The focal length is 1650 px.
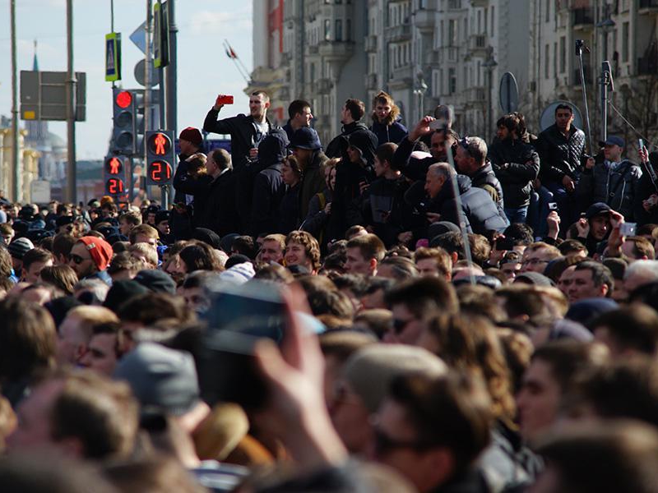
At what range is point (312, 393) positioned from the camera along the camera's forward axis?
3.75 metres

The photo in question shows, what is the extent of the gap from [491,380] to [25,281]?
25.3 ft

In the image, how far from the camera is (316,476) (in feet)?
11.0

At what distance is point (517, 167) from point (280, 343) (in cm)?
1208

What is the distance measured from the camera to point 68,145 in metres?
30.7

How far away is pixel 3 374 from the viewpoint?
6565 millimetres

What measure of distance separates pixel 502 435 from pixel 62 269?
602 cm

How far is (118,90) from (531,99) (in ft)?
129

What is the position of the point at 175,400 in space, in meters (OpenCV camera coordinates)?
(-0.50, 0.51, 5.40)

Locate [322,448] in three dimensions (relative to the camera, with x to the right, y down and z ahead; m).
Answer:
(-0.01, 0.47, 3.79)

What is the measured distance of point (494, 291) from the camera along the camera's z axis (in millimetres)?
8251

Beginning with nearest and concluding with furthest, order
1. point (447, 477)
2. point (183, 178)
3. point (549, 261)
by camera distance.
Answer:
point (447, 477), point (549, 261), point (183, 178)

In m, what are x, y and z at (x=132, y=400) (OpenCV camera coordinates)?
(-0.56, 0.44, 4.66)

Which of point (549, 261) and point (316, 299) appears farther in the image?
point (549, 261)

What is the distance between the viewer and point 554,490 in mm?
3305

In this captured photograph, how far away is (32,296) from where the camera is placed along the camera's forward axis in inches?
370

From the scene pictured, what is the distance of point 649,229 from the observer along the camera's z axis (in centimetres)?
1379

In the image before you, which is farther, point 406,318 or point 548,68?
point 548,68

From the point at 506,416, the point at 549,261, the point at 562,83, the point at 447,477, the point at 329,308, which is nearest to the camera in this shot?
the point at 447,477

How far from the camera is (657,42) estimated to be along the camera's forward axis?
5251 centimetres

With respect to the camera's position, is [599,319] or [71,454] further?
[599,319]

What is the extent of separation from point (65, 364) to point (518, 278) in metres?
3.58

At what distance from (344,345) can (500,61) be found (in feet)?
223
